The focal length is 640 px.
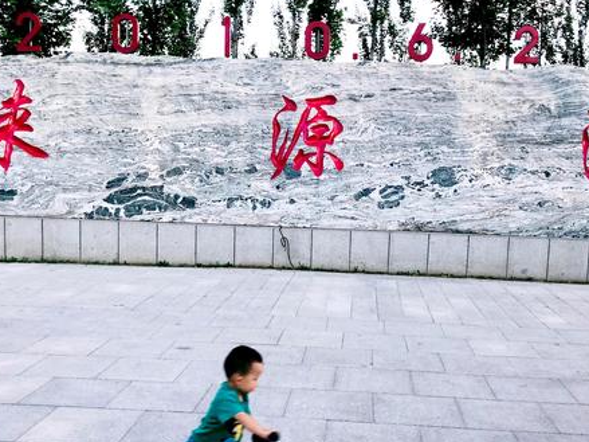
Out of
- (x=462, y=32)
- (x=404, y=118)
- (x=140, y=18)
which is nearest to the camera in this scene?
(x=404, y=118)

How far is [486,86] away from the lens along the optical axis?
11.6m

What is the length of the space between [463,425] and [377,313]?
11.5 feet

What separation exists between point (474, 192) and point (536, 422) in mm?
6860

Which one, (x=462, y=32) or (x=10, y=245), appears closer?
(x=10, y=245)

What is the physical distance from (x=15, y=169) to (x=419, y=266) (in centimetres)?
715

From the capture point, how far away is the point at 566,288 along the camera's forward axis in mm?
9823

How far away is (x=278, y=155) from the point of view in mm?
11195

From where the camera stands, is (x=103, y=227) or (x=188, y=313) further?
(x=103, y=227)

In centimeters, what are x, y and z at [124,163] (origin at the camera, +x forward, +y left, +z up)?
(1128, 294, 99)

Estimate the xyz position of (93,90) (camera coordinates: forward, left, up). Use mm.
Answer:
(11966, 3652, 2357)

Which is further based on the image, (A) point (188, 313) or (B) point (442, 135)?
(B) point (442, 135)

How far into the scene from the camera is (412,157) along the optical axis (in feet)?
36.0

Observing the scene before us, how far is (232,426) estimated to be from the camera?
2.68m

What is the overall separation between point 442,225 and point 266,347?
17.8 feet

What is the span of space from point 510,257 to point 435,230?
1310 millimetres

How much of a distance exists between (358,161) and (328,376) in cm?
634

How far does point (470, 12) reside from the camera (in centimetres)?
2560

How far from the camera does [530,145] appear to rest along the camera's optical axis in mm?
10943

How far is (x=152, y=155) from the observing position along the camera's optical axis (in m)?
11.3

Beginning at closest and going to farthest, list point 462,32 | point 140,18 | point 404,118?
1. point 404,118
2. point 140,18
3. point 462,32

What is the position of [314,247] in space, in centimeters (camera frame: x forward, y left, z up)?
(1079, -34, -46)

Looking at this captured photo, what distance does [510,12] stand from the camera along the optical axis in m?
25.1
